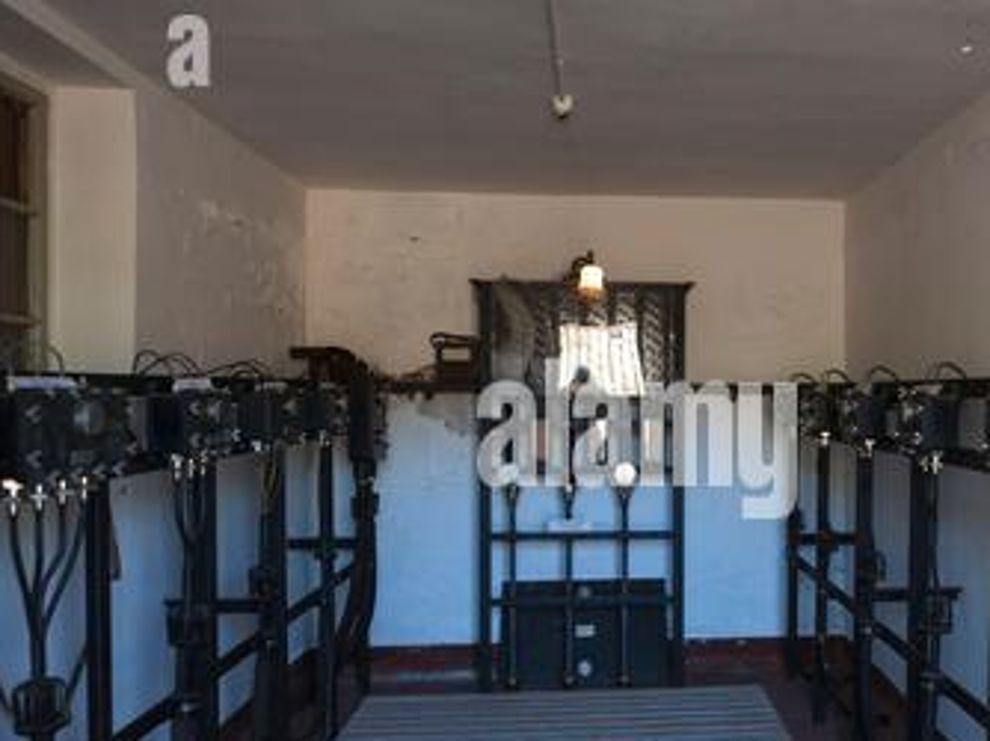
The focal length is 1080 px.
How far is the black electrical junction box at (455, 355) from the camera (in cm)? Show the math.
Opposite edges: (455, 333), (455, 386)
True span ≈ 20.4 cm
Span in pixels = 386 − 333 = 53 px
Depth = focal length × true span ÷ span in pixels = 1080 × 20.4 ÷ 53 = 415.7 cm
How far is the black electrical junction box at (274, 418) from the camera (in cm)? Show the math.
Opposite edges: (236, 413), (303, 413)
True span ≈ 16.7 cm
Span in pixels = 303 − 236 = 67 px
Depth = focal length × true span ÷ span in pixels = 1080 × 16.7 ÷ 67 = 269.2 cm
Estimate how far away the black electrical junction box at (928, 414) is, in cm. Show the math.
Opposite edges: (888, 418), (958, 418)
True span ≈ 15.7 cm
Span in pixels = 958 − 888 = 70 px
Depth = focal length × true span ÷ span in pixels = 1080 × 15.7 ÷ 70 = 242.2 cm
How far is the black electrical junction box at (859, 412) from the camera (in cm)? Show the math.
Opposite edges: (862, 385), (862, 446)
True span ≈ 16.7 cm
Span in pixels = 446 − 385 = 61 px
Depth = focal length × true span ÷ span in pixels = 1080 × 16.7 ÷ 61 = 295.7 cm
